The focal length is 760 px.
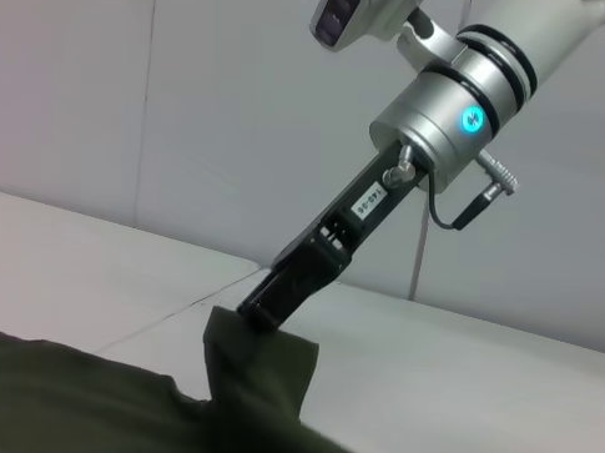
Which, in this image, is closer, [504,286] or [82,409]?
[82,409]

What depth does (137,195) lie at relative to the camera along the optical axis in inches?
38.47

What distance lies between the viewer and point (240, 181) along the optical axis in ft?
3.022

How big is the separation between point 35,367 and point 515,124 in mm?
520

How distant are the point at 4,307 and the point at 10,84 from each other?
0.437 m

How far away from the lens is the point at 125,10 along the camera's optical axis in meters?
0.927

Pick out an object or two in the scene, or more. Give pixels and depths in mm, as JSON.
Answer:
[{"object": "grey wall", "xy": [72, 54], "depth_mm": 967}, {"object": "cloth", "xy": [72, 429], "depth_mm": 493}]

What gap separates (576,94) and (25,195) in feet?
2.337

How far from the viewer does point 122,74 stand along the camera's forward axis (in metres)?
0.947

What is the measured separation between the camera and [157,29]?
917 millimetres

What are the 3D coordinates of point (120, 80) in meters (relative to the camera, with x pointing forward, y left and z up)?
(0.951, 0.227, 0.183)

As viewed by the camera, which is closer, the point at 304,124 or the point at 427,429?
the point at 427,429

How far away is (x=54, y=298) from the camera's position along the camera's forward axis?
71.5cm

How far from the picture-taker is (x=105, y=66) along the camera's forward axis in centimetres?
95.4

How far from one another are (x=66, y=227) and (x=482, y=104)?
62.7 centimetres

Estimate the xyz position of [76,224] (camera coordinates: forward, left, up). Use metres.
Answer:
(0.962, 0.283, 0.003)

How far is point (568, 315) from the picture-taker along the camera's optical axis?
2.654 feet
